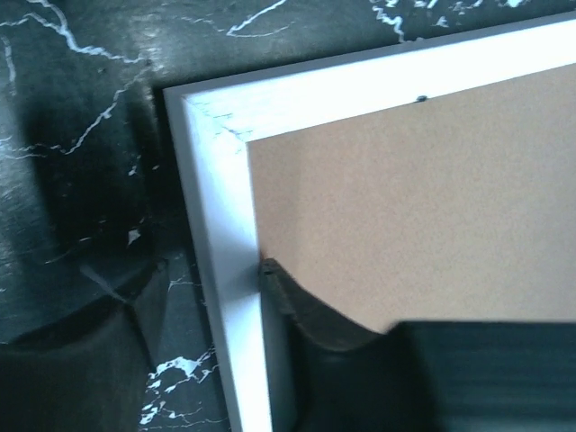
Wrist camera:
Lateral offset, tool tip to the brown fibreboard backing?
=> Right by 10.2 centimetres
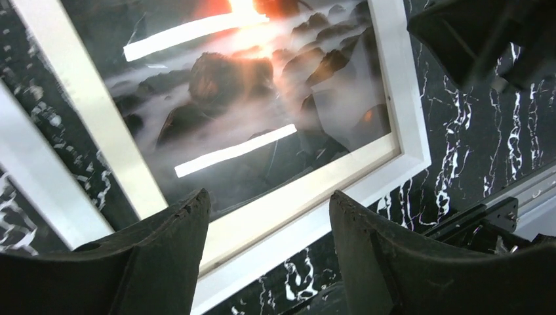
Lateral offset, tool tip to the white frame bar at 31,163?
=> Left by 16.6 centimetres
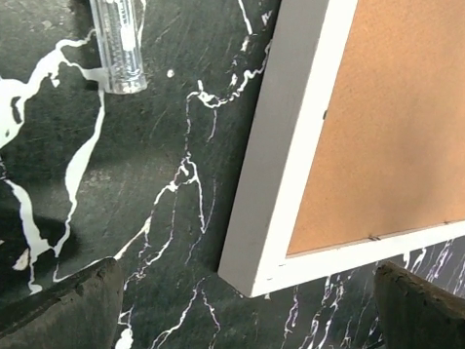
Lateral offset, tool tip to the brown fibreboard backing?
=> Right by 11.9 centimetres
